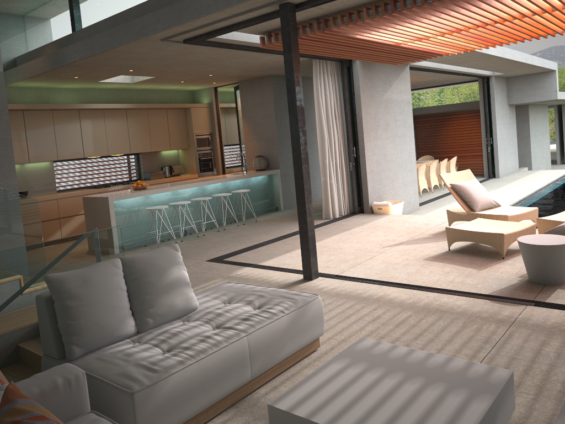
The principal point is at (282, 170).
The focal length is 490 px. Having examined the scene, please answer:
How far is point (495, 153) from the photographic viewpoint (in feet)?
51.3

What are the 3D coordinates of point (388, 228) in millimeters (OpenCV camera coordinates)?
(1684, 916, 7731)

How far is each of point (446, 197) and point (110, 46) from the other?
9.11 meters

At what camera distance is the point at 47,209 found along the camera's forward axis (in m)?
8.83

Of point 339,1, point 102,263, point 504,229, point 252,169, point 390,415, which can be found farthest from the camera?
point 252,169

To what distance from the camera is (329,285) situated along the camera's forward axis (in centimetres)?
502

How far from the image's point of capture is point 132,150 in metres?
10.5

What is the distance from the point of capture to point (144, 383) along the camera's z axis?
2.41 metres

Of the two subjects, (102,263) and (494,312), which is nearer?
(102,263)

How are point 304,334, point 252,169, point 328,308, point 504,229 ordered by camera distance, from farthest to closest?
point 252,169, point 504,229, point 328,308, point 304,334

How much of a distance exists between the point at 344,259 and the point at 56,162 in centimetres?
652

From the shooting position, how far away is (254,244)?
733 cm

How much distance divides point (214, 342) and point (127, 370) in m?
0.50

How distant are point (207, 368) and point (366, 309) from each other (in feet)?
6.40

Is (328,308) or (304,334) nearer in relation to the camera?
(304,334)

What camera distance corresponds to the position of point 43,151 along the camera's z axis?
9014mm

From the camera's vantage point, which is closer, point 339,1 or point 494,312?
point 494,312

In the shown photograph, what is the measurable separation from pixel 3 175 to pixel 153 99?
5.30 metres

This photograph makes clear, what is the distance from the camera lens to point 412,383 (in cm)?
247

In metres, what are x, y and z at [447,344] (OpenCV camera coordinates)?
(1.16, 1.22, 3.43)

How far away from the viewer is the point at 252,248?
7.12m

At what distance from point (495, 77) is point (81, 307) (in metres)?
15.5

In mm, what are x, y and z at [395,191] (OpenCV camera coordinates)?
(2348, 421, 10145)
